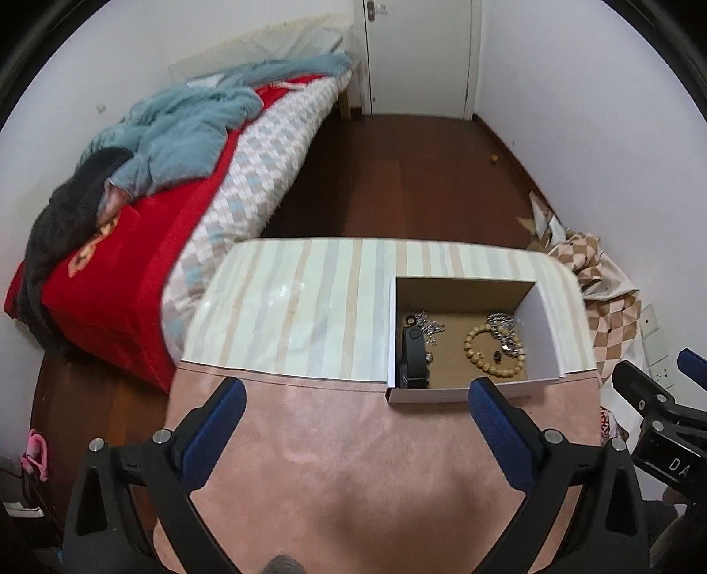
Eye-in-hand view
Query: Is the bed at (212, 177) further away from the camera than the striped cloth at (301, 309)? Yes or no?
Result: yes
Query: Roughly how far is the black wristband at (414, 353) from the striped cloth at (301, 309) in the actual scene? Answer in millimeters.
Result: ~166 millimetres
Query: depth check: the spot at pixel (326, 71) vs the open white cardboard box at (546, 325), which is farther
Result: the spot at pixel (326, 71)
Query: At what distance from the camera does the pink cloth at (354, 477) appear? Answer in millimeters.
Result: ~238 millimetres
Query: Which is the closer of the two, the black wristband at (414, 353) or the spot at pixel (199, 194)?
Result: the black wristband at (414, 353)
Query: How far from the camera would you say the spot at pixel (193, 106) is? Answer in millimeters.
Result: ~638 millimetres
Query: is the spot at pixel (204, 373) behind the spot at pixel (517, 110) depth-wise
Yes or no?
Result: no
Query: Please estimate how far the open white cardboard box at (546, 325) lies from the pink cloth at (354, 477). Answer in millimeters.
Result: ~263 millimetres
